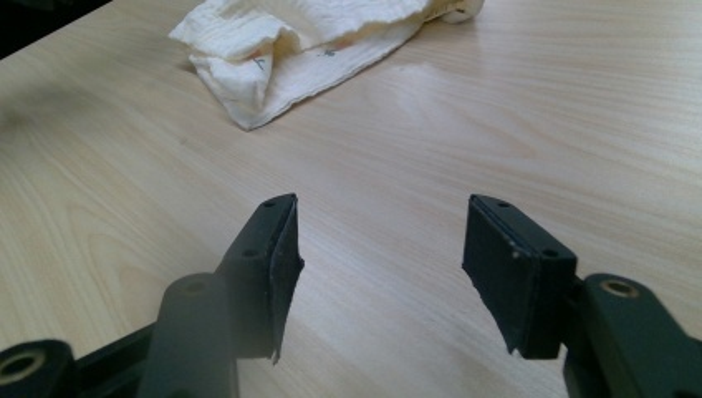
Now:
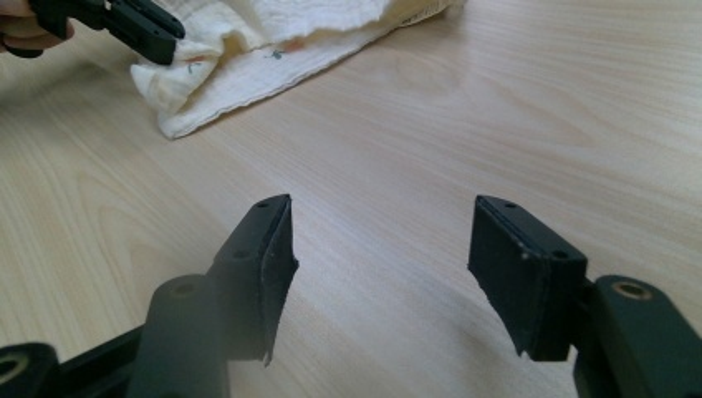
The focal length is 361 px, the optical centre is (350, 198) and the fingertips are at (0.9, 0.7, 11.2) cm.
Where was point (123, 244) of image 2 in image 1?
[112, 267]
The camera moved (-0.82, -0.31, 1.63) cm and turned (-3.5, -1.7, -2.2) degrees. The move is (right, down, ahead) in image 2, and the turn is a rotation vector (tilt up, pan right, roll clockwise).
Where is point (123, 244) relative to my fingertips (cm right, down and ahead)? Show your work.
Same point in image 1: (112, 267)
Lens distortion: small
With the camera's turn undone = (112, 267) rotated by (3.5, 1.7, 2.2) degrees = (127, 235)
Parallax in y = 235 - 244 = -9 px, too small to triangulate
Depth ≈ 18.1 cm
Right of the camera = (x - centre x) × depth / focal length = (123 - 350) × 18.1 / 361 = -11.4 cm
Down from the camera = (y - centre y) × depth / focal length = (244 - 198) × 18.1 / 361 = 2.3 cm
Offset = (right, down, depth) - fingertips = (-11.4, 2.3, 18.1) - (0.9, 0.7, 11.2) = (-12.3, 1.6, 6.9) cm
Would closing now pinch that exact spot? no
